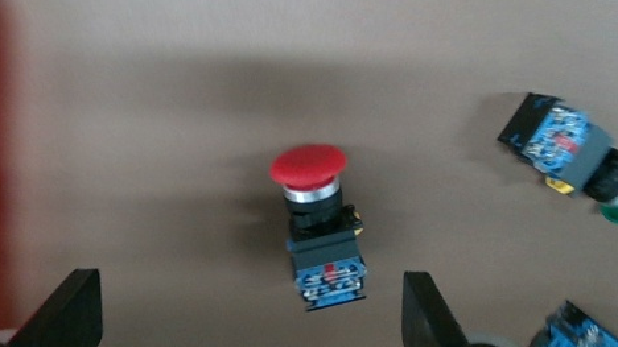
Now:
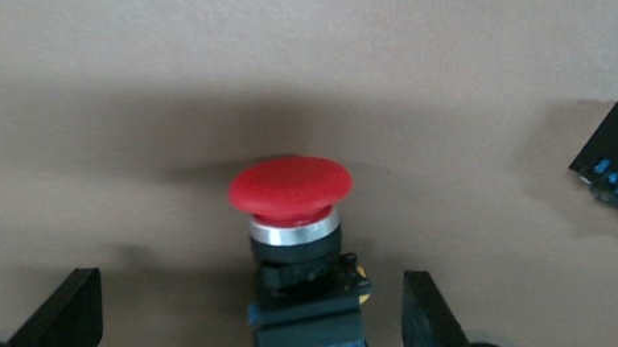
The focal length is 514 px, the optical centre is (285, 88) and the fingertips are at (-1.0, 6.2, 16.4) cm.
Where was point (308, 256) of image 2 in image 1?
[322, 208]
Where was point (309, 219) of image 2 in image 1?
[321, 185]
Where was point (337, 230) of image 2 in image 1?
[339, 189]
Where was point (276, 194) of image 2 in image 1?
[299, 171]
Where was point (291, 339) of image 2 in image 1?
[314, 258]
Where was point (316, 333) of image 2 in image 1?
[329, 253]
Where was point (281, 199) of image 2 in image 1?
[303, 174]
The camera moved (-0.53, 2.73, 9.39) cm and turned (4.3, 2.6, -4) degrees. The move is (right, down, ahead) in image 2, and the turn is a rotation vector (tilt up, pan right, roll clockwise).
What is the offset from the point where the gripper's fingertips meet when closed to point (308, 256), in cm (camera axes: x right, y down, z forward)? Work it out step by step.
In image 1: (322, 208)
Lens distortion: small
Without the rotation = (322, 208) rotated by (-4.3, -2.6, 4) degrees = (289, 251)
Disparity in x = 289 - 308 = -19 px
Pixels from centre = 289 - 285 = 4 px
Depth = (focal length * move right - pixels from centre * move ahead) / disparity = (514 * (-0.53) - 4 * 9.39) / (-19) = (-272.42 - 37.56) / (-19) = -309.98 / (-19) = 16.3 cm
Right of the camera = (x - centre x) * depth / focal length = (308 - 285) * 16.3 / 514 = 0.7 cm
Down from the camera = (y - centre y) * depth / focal length = (256 - 88) * 16.3 / 514 = 5.3 cm
Offset = (right, down, depth) - fingertips = (0.7, 5.3, 16.3) - (-1.0, 6.2, 16.4) = (1.7, -0.9, -0.1) cm
Would the fingertips close on that exact spot? yes
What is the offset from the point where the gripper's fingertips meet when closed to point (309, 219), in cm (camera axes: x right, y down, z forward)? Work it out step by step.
In image 1: (321, 185)
Lens distortion: small
Without the rotation = (321, 185) rotated by (-4.3, -2.6, 4) degrees = (290, 227)
Disparity in x = 290 - 309 = -19 px
Pixels from centre = 290 - 285 = 5 px
Depth = (focal length * move right - pixels from centre * move ahead) / disparity = (514 * (-0.53) - 5 * 9.39) / (-19) = (-272.42 - 46.95) / (-19) = -319.37 / (-19) = 16.8 cm
Right of the camera = (x - centre x) * depth / focal length = (309 - 285) * 16.8 / 514 = 0.8 cm
Down from the camera = (y - centre y) * depth / focal length = (219 - 88) * 16.8 / 514 = 4.3 cm
Offset = (right, down, depth) - fingertips = (0.8, 4.3, 16.8) - (-1.0, 6.2, 16.4) = (1.8, -1.9, 0.4) cm
Would the fingertips close on that exact spot? no
